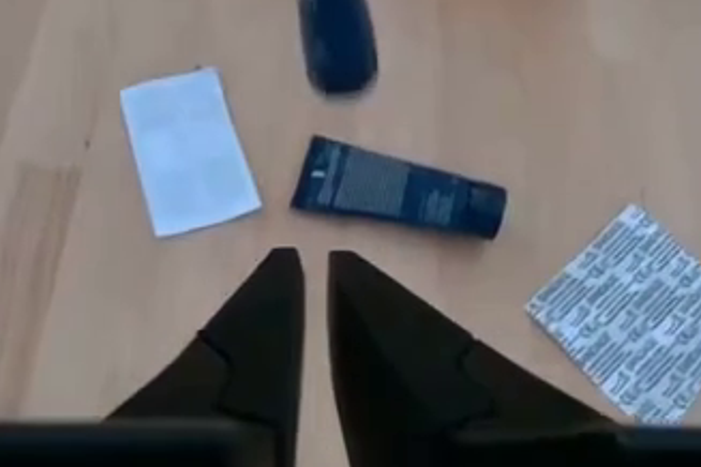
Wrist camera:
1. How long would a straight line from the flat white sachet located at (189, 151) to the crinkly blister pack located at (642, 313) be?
About 9.6 inches.
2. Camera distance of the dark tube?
Somewhere near 13.8 inches.
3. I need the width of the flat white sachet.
Somewhere near 2.2 inches.
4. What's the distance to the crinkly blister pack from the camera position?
Roughly 13.7 inches from the viewpoint.
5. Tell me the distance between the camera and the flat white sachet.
It's roughly 14.6 inches from the lens.
